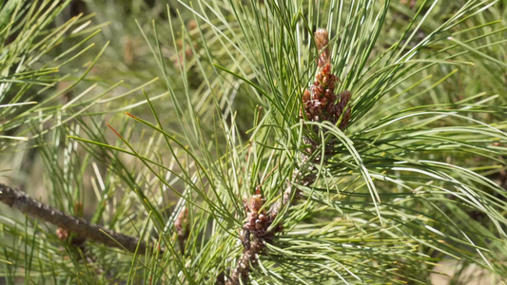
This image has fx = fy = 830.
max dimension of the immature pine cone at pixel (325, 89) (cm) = 5.8
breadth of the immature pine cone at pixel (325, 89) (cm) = 2.9
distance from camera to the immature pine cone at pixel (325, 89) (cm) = 51.7
